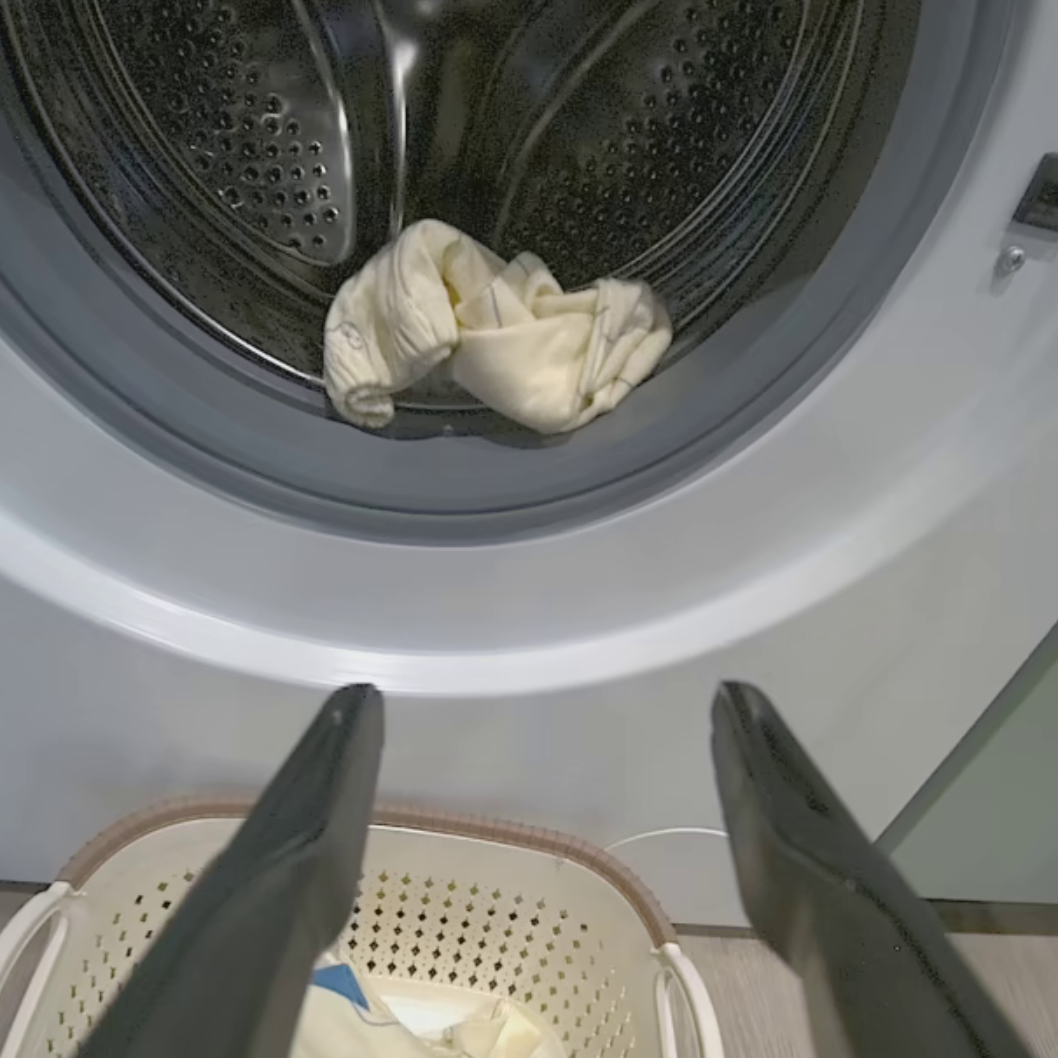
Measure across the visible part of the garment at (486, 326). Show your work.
Physical size ≈ 14.4 cm
Edge pixels: (328, 322), (670, 332)
Size in the image = √((670 - 328)² + (332 - 322)²) = 342 px
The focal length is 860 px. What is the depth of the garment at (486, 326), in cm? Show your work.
Distance = focal length × physical size / size in the image = 860 × 14.4 / 342 = 36.2 cm
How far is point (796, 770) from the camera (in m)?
0.087
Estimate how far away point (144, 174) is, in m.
0.324
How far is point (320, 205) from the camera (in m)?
0.342
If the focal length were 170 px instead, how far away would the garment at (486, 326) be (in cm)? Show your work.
Distance = focal length × physical size / size in the image = 170 × 14.4 / 342 = 7.2 cm
